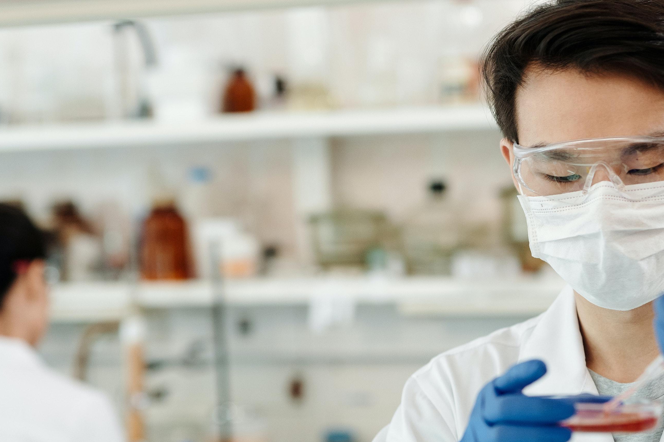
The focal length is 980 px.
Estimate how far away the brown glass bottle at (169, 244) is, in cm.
295.7
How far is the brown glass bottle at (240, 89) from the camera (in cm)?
291.4
